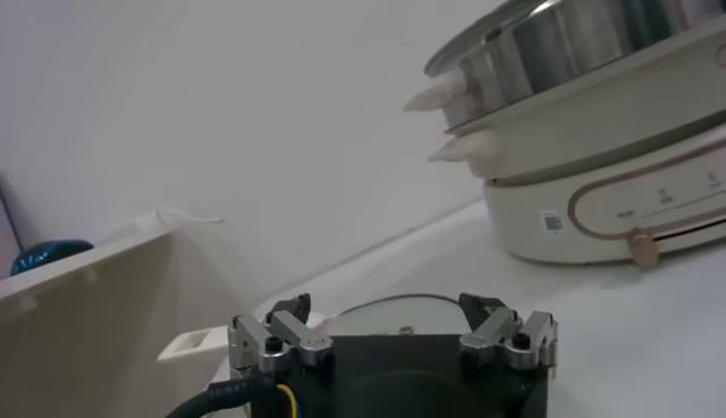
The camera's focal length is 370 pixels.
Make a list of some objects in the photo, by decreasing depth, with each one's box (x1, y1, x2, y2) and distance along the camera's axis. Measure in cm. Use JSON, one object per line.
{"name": "blue object", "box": [10, 240, 93, 275], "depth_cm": 52.6}
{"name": "white shelf", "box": [0, 214, 172, 319], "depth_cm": 41.1}
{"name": "white electric cooker", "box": [406, 0, 726, 266], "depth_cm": 26.8}

